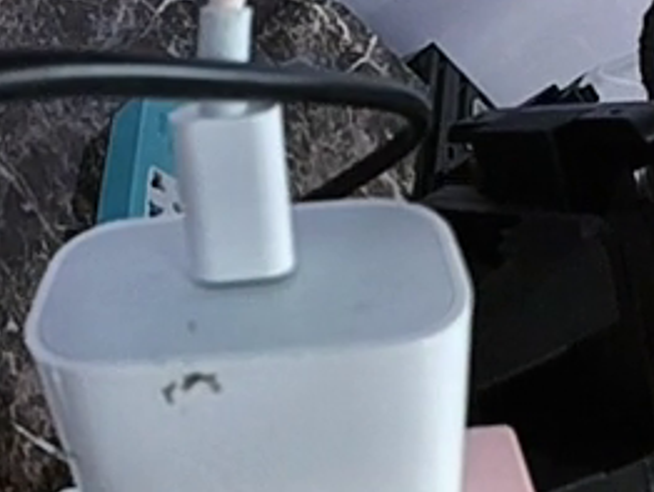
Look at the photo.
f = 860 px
What's the z-distance of the surface at column 330, row 300 from the camera?
0.079 m
What's the difference between how far the surface at column 63, row 218 is and how far the surface at column 220, row 278 is from the camera?
0.297 m
Need to know how much deeper the surface at column 43, row 410 is than the surface at column 88, row 365.
0.247 m
Now determine: the surface at column 108, row 3 or the surface at column 385, row 413, which is farther from the camera?
the surface at column 108, row 3
